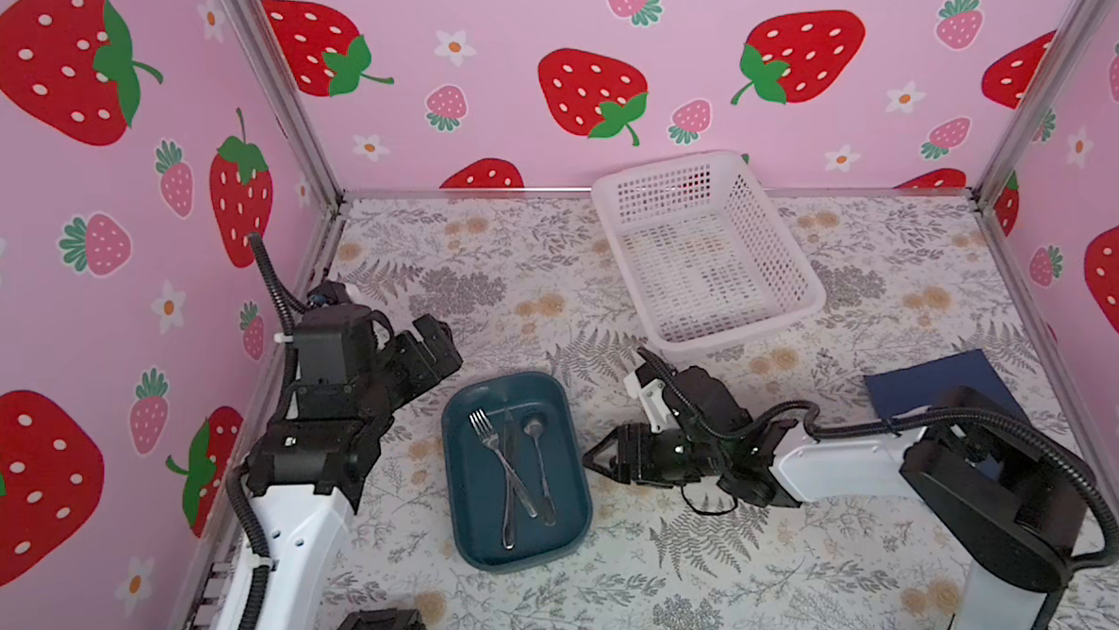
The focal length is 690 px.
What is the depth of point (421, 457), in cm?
92.9
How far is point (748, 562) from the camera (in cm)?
84.2
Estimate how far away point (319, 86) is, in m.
1.10
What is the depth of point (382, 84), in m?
1.11
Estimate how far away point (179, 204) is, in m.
0.86
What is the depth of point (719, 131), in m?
1.19
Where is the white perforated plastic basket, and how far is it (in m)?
(706, 260), 1.138 m
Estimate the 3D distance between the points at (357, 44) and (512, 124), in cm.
26.8
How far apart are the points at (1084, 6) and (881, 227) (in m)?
0.43
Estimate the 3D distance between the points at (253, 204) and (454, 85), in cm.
35.6
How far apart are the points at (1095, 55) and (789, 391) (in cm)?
66.5
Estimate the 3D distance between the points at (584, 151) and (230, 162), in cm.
54.2
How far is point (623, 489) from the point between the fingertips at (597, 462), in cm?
6.3
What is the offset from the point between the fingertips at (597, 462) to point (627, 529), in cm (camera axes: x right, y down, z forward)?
3.8, 8.4, -0.1
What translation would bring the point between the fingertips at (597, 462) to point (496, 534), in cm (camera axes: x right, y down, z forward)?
-12.6, 8.7, -0.8
